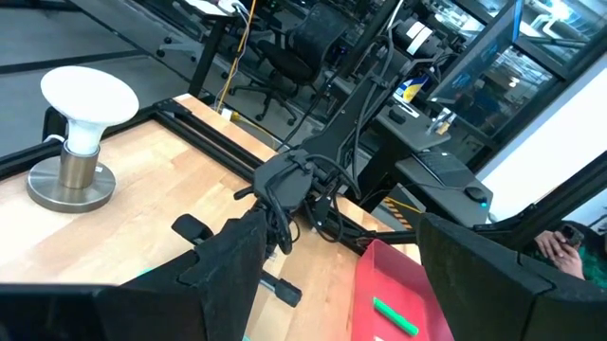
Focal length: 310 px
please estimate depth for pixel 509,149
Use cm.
roughly 275.8cm
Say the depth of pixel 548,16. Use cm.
roughly 263.8cm
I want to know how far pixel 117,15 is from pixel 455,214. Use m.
roughly 3.126m
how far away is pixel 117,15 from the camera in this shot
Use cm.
roughly 266.9cm
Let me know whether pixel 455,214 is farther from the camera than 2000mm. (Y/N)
N
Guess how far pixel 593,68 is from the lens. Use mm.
roughly 2436mm
